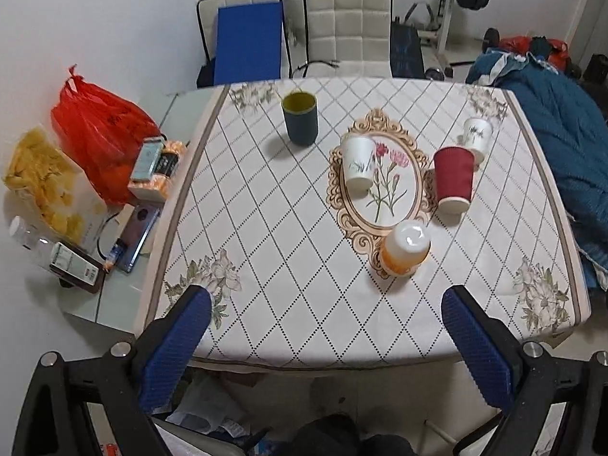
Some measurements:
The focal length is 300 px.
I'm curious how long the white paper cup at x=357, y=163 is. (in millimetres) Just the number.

125

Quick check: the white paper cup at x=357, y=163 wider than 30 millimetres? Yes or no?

Yes.

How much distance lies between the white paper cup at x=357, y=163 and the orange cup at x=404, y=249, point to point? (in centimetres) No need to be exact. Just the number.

20

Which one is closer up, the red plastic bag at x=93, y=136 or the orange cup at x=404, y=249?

orange cup

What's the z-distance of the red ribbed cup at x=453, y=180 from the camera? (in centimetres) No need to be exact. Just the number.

51

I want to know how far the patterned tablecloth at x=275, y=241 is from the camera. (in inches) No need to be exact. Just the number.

21

